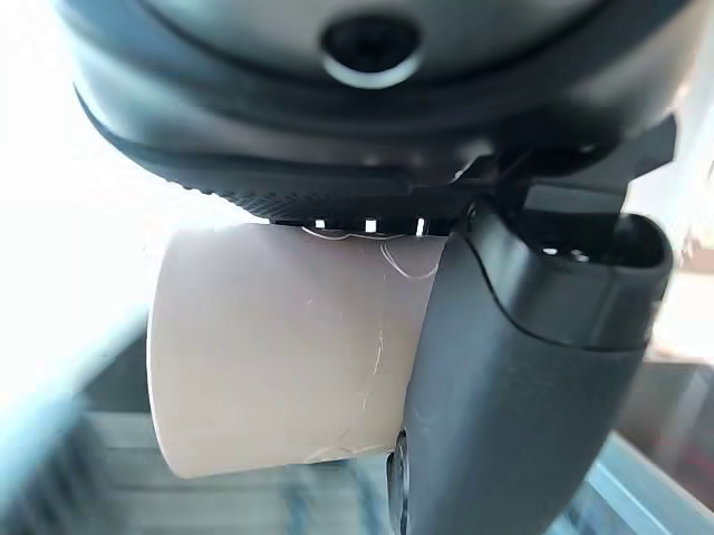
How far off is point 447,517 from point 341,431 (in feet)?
0.10

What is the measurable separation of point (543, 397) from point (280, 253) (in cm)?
6.7

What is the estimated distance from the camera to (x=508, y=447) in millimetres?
67

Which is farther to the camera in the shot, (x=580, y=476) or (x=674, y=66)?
(x=580, y=476)

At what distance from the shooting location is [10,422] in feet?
0.45

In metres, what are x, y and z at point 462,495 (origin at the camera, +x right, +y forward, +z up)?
(0.019, 0.073, -0.047)

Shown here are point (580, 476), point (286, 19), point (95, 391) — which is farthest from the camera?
point (95, 391)

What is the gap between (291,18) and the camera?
0.04 metres

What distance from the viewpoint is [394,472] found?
0.09 m

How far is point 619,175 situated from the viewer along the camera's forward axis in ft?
0.19

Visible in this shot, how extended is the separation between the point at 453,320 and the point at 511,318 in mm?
13

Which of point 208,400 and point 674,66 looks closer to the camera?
point 674,66

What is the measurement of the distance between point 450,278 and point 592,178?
1.20 inches

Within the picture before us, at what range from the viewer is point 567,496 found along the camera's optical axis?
0.230 ft

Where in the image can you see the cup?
(279, 347)

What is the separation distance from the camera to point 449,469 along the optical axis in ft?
0.24

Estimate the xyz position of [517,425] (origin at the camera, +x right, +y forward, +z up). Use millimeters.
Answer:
(28, 64, -28)

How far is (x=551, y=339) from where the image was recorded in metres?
0.06
